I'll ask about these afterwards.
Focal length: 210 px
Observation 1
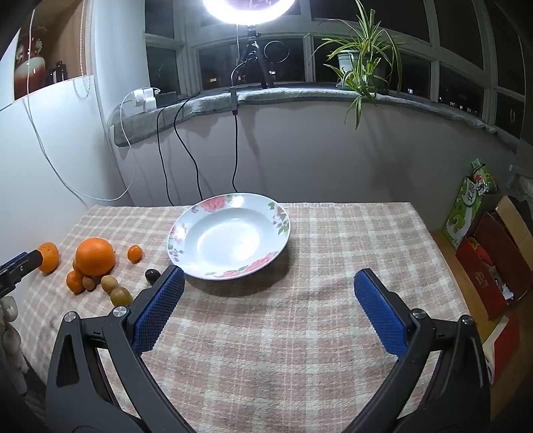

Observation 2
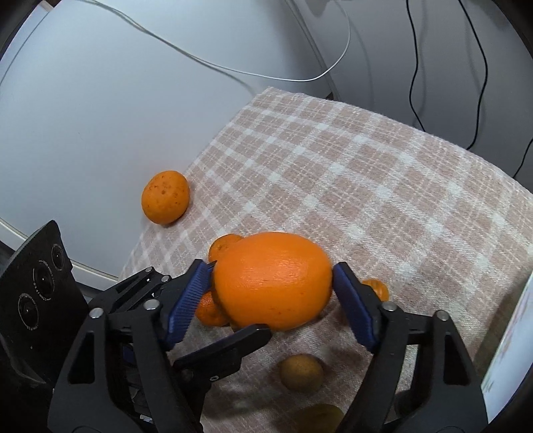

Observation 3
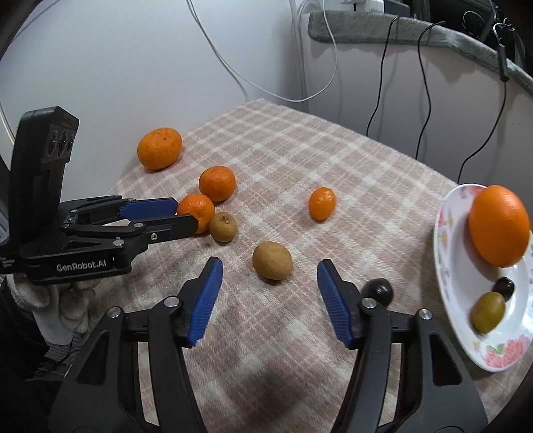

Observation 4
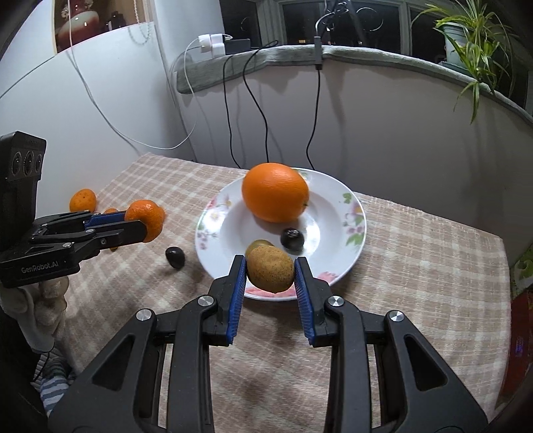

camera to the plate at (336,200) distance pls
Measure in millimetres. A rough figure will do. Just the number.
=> 227
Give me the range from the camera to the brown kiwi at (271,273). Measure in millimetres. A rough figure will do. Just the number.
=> 106
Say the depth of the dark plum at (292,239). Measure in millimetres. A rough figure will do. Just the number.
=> 199
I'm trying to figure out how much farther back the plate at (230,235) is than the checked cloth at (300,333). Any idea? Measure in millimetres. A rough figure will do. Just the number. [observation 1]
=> 126
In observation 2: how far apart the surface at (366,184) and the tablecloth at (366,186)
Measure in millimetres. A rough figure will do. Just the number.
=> 3
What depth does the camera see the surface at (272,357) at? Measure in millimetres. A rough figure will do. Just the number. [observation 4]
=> 139
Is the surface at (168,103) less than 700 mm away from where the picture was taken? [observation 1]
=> yes
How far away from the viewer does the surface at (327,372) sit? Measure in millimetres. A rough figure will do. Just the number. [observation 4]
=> 122
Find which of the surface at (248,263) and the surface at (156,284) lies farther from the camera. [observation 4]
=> surface at (156,284)
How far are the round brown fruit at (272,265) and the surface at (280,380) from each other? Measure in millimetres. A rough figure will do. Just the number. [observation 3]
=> 82
